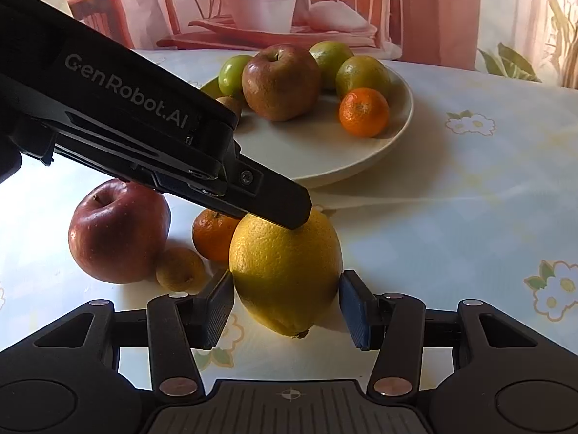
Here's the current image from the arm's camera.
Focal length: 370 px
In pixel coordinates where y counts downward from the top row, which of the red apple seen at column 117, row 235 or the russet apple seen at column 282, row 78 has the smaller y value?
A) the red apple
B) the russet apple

B

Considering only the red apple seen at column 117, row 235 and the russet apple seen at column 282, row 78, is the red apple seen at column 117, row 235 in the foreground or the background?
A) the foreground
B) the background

A

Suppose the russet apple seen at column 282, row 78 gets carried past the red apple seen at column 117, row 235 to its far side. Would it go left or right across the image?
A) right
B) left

B

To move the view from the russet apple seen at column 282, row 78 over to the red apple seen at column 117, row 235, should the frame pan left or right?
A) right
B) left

B

